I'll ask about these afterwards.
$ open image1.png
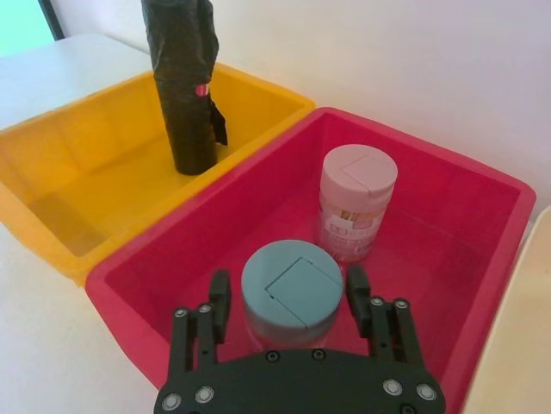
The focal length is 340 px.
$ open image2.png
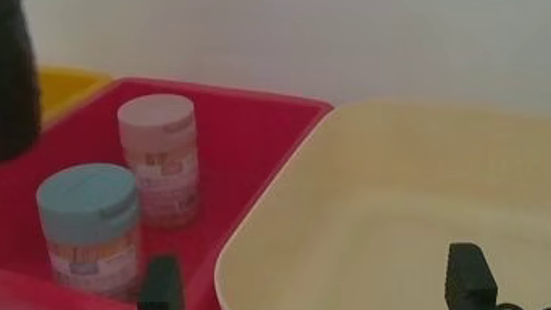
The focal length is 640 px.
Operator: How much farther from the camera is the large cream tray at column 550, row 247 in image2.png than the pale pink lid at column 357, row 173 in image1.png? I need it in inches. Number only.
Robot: 7.5
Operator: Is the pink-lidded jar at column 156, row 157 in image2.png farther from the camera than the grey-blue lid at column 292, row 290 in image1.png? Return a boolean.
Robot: true
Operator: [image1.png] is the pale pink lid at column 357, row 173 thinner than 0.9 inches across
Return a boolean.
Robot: false
